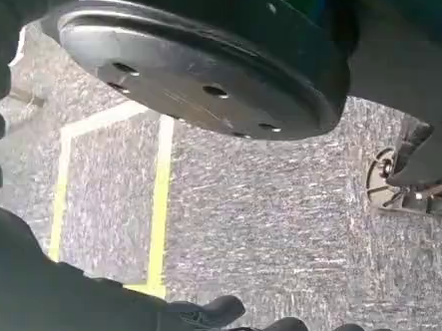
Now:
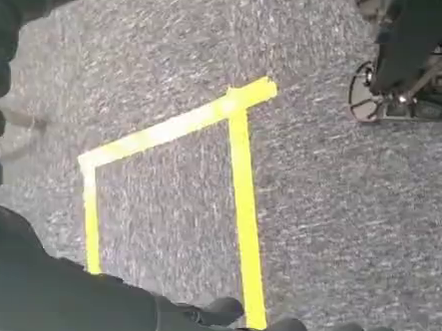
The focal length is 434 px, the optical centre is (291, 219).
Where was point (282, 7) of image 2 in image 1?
hidden
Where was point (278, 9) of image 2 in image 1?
hidden
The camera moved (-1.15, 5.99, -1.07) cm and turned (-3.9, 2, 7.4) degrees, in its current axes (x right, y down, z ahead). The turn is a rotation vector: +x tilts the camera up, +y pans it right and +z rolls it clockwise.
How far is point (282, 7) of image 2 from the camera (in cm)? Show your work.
In image 1: hidden, so can't triangulate
Estimated depth ≈ 70.0 cm
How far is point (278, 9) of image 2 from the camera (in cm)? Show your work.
In image 1: hidden, so can't triangulate
Estimated depth ≈ 70.4 cm
